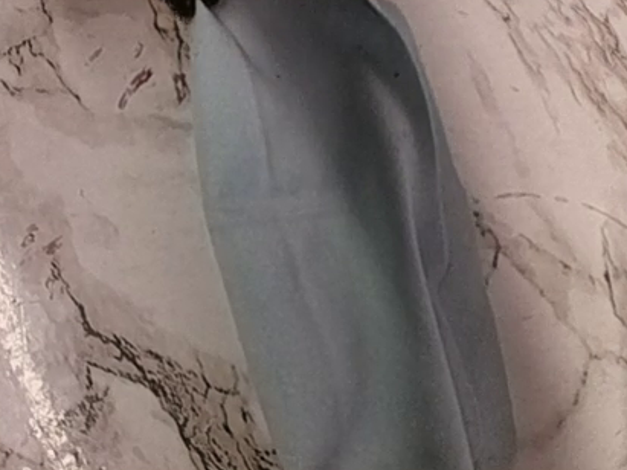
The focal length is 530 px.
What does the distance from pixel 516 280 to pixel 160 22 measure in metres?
0.114

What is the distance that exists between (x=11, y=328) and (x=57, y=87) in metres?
0.060

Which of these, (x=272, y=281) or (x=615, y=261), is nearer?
(x=272, y=281)

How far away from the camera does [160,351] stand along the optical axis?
10.9cm

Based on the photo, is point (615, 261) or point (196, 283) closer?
point (196, 283)

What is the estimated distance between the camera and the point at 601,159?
145mm

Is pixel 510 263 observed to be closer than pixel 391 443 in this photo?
No

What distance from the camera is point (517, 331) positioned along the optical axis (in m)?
0.125

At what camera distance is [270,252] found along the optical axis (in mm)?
109

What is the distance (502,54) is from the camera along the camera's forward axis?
146mm

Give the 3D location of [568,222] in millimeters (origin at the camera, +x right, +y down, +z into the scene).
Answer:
(72, -4, 136)

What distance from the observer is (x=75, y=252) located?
110mm

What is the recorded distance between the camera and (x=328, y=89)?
0.122 m

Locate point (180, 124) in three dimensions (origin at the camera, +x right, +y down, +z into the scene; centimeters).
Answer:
(-3.2, -2.7, 12.2)

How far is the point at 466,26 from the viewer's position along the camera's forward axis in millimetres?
146

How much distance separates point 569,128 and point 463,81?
3.7 cm

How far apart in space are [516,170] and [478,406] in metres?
0.064

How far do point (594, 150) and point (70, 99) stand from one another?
149 mm

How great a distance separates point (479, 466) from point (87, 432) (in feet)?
0.301

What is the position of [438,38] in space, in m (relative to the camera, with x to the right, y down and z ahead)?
(0.036, -0.057, 0.143)

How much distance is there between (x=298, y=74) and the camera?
12.2cm
